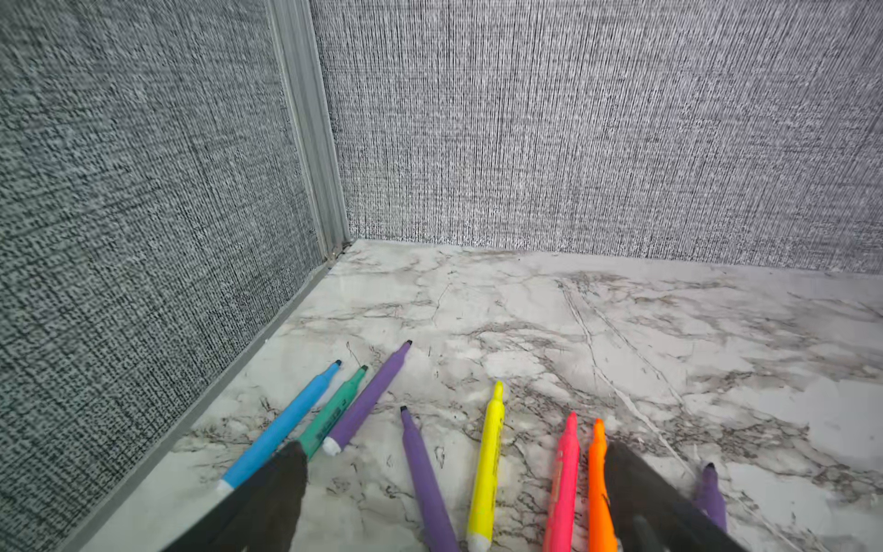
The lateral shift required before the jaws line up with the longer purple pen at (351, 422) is 7.9 cm to the left.
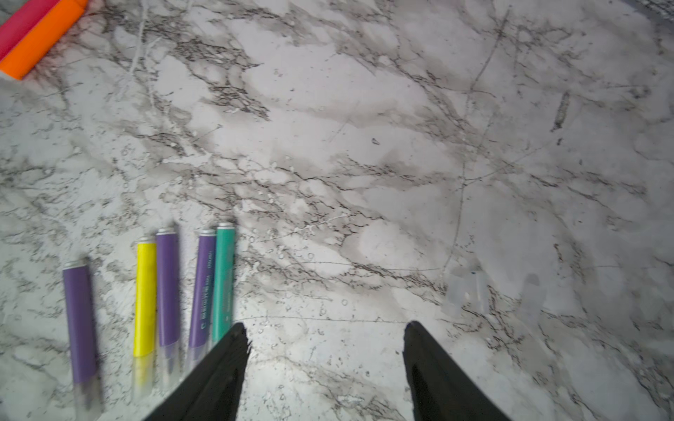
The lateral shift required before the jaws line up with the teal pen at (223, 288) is 9.8 cm to the left.
